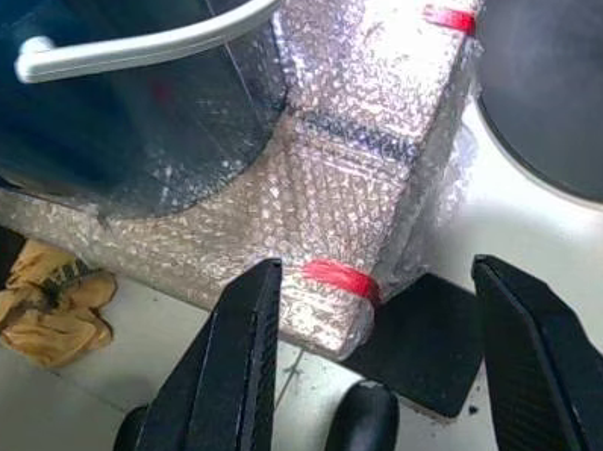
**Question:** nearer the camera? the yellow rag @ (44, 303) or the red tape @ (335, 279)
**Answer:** Going with the red tape.

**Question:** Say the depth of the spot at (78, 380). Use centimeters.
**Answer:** Looks like 79.3 centimeters.

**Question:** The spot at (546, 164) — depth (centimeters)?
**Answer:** Depth: 65.1 centimeters.

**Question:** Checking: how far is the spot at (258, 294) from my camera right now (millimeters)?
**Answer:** Its depth is about 95 millimeters.

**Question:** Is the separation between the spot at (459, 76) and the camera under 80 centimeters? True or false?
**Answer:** true

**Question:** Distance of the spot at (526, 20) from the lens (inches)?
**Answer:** 26.0 inches or so.

